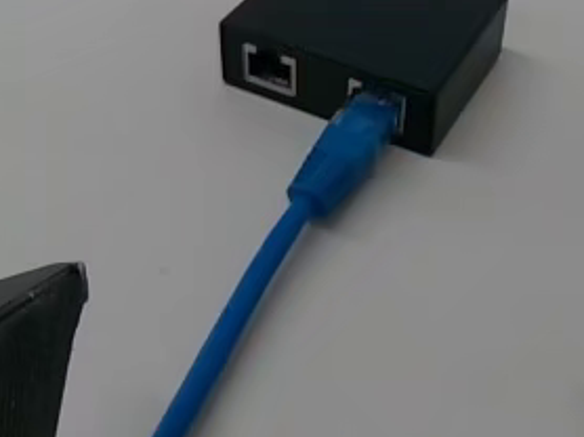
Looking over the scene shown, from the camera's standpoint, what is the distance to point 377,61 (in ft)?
0.568

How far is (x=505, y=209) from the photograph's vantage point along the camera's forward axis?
0.552 ft

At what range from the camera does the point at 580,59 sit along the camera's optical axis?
0.203 meters

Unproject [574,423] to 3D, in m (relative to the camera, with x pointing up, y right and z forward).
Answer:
(-0.031, 0.043, 0.126)

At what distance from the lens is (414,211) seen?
168mm

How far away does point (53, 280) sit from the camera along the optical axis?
93 mm

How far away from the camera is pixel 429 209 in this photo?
0.554 ft

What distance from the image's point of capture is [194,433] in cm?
13.3

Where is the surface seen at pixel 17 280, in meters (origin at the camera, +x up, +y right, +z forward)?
(-0.007, -0.031, 0.093)

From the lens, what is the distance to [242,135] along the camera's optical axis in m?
0.186

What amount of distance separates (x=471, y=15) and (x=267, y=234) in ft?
0.226

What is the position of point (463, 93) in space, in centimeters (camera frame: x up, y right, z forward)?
(2.8, 3.8, 18.3)

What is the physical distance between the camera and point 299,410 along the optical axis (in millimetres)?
136
